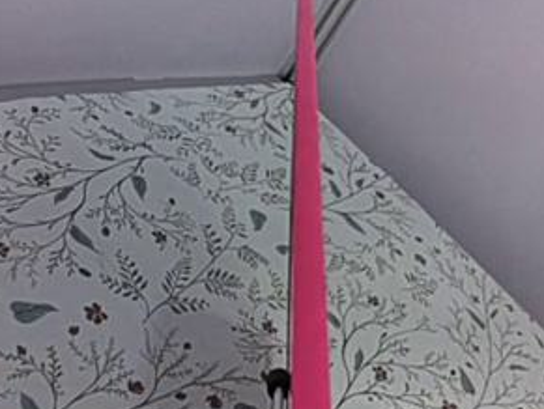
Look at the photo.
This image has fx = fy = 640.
So how far away from us is pixel x=475, y=217 in this picture? -> 32 in.
Is pixel x=143, y=337 farther from the camera than pixel x=180, y=112? -> Nope.
camera to pixel x=494, y=378 distance pls -> 23 in.
What distance separates pixel x=4, y=230 from the camera? -> 17 in.
I want to know how far pixel x=135, y=178 is from the camera. -> 22 in.
